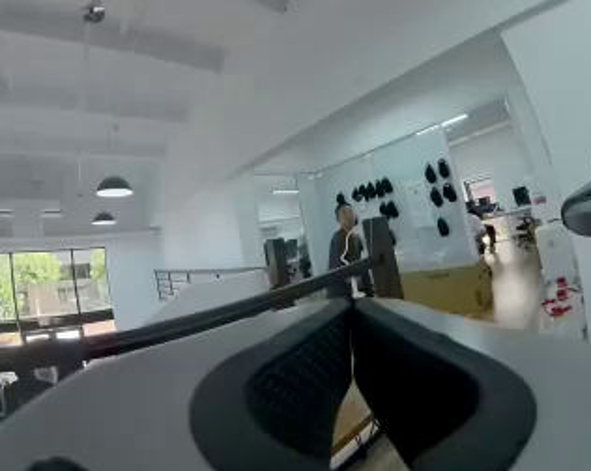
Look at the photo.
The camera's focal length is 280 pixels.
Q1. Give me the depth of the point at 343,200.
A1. 457.4 cm.

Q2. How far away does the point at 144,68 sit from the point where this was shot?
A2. 313.1 cm.

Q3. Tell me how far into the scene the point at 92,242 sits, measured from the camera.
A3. 580.2 cm.

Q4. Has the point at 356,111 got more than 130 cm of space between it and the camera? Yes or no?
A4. Yes.

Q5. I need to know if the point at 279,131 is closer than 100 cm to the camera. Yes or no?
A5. No.

